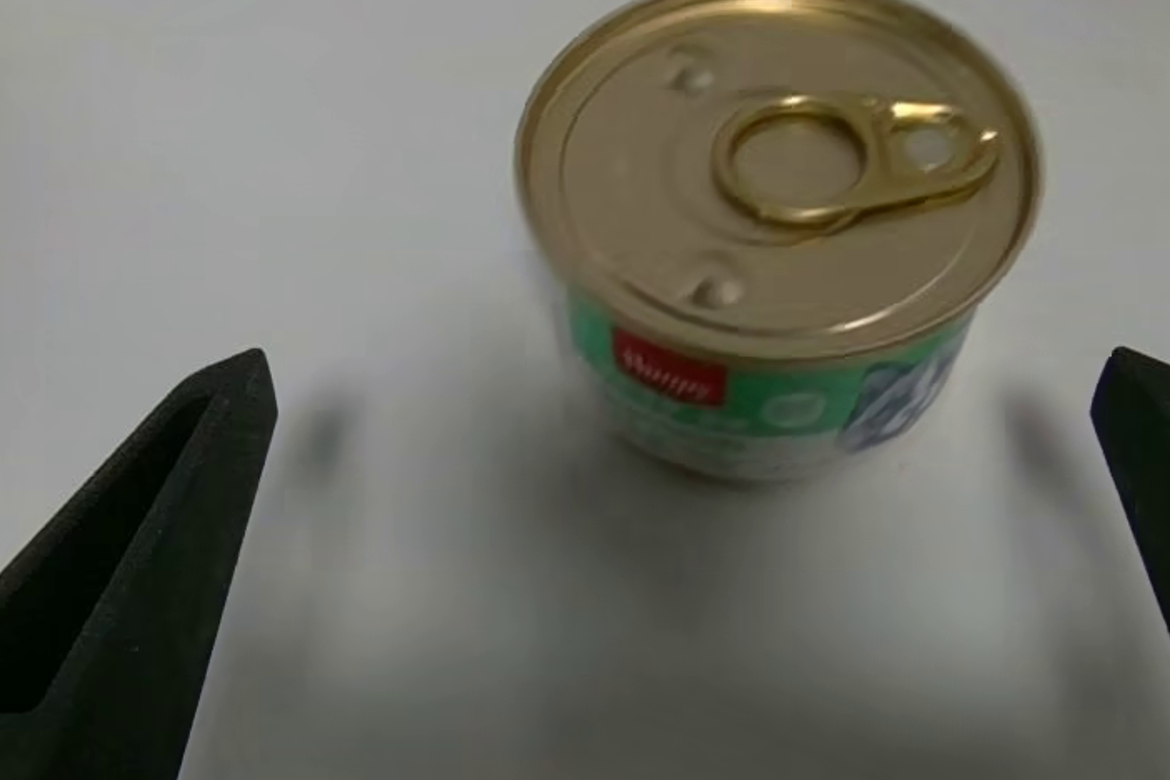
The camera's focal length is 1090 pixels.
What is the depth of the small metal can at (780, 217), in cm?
14.1
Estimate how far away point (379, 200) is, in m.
0.186
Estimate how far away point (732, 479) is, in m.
0.155
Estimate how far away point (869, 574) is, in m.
0.146
